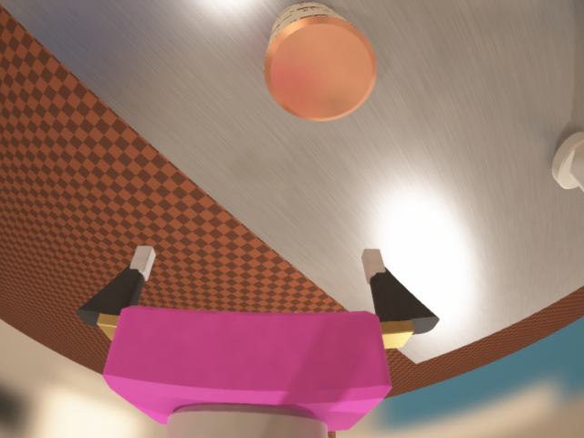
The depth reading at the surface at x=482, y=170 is 14.0 in.
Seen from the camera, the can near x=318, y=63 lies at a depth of 6.4 in.
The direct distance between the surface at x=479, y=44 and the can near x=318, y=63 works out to 8.5 in.
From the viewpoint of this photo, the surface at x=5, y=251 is 65.4 in away.
